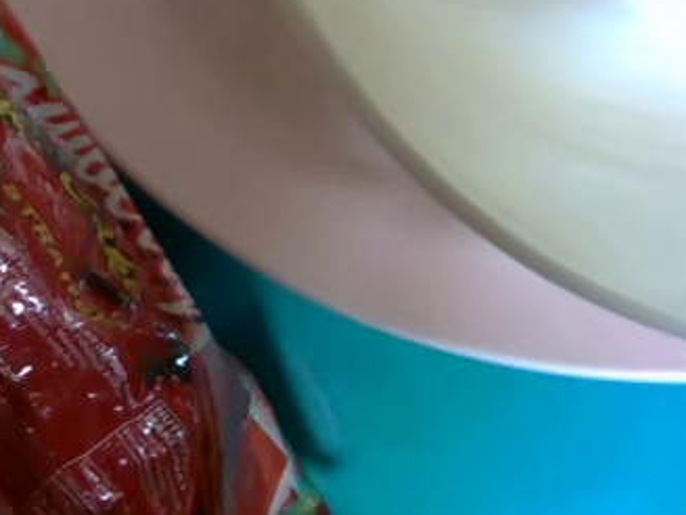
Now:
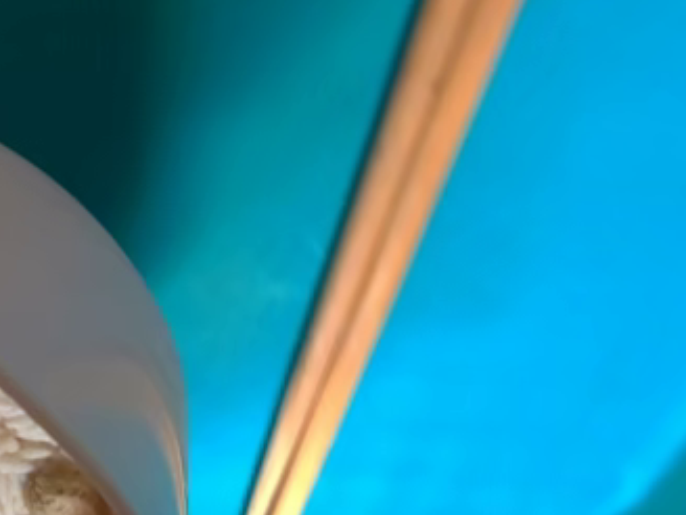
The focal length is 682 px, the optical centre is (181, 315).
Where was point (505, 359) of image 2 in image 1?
out of view
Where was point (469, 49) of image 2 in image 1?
out of view
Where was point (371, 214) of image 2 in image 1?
out of view
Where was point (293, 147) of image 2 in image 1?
out of view
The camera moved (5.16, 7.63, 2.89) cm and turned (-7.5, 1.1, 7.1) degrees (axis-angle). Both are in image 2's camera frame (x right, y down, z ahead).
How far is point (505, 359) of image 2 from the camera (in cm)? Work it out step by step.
Match in image 1: out of view, so can't triangulate
Depth by eye ≈ 15.1 cm
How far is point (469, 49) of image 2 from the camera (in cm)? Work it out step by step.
Match in image 1: out of view, so can't triangulate
Depth by eye ≈ 10.7 cm
